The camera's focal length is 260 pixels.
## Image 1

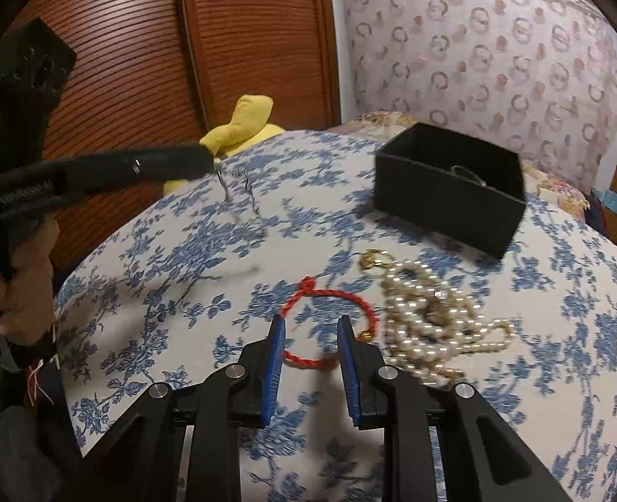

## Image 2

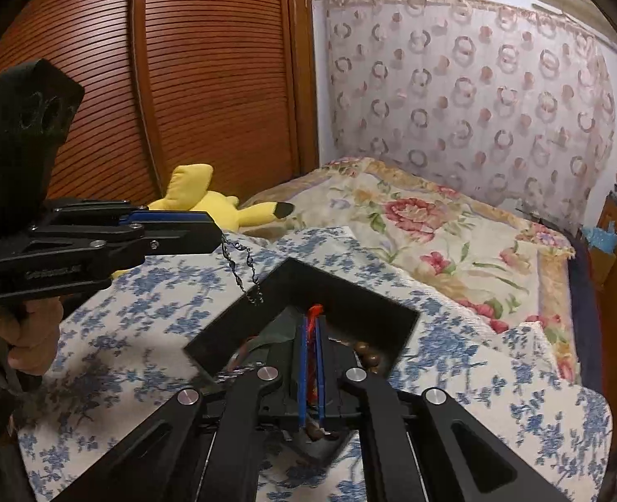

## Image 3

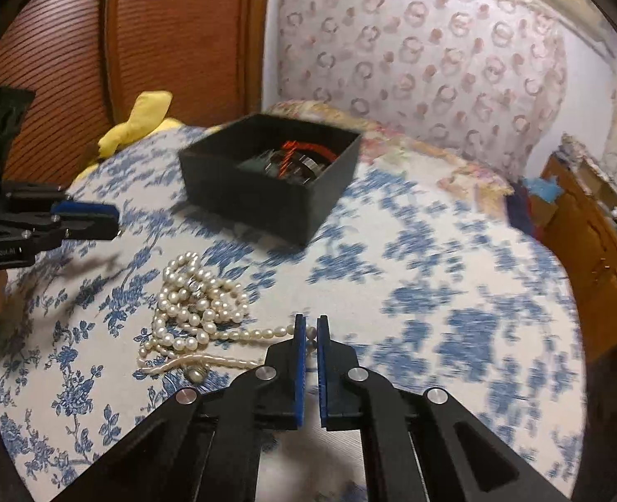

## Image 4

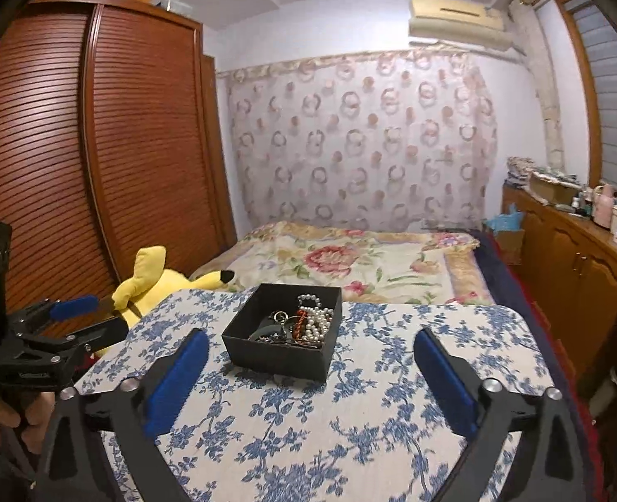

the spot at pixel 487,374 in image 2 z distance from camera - 17.0 cm.
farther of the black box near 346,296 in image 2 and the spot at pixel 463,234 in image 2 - The spot at pixel 463,234 in image 2.
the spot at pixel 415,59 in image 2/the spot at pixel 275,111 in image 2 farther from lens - The spot at pixel 415,59 in image 2.
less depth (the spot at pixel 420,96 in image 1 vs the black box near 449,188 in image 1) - The black box near 449,188 in image 1.
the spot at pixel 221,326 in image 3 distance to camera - 14.5 cm.
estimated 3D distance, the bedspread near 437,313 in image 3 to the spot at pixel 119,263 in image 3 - 25.3 cm.
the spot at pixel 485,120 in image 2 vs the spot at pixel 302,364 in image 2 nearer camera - The spot at pixel 302,364 in image 2.
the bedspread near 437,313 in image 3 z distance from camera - 16.2 cm.
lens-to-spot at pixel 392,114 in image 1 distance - 121.0 cm.
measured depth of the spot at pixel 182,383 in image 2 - 19.1 cm.
